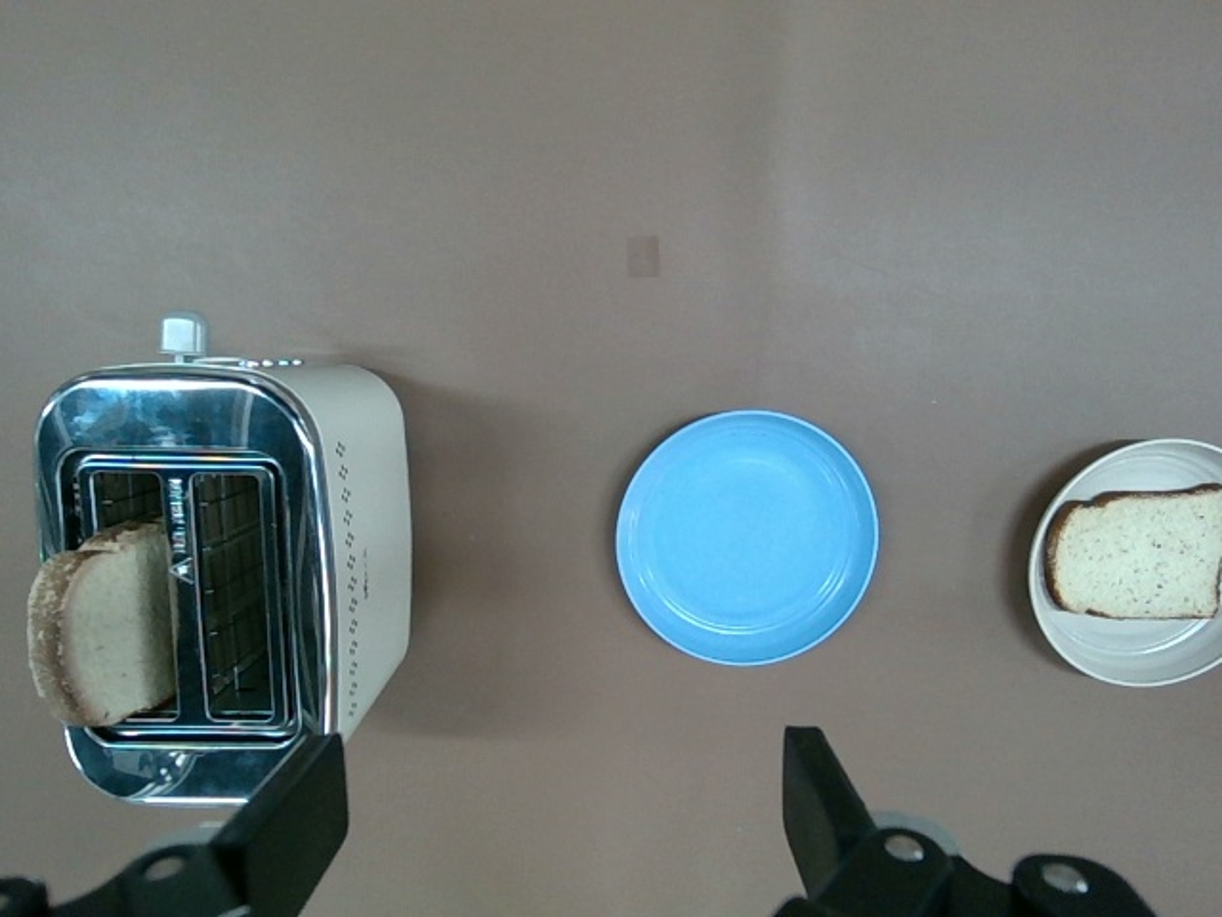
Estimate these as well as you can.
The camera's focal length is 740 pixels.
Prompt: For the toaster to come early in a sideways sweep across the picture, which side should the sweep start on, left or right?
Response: left

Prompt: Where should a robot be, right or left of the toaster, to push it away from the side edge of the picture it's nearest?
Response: left

